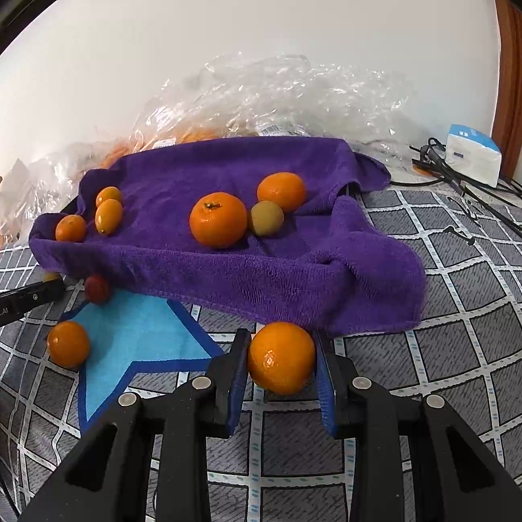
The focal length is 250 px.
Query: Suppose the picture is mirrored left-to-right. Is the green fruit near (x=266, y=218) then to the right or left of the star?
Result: left
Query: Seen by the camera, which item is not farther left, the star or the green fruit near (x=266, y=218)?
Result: the green fruit
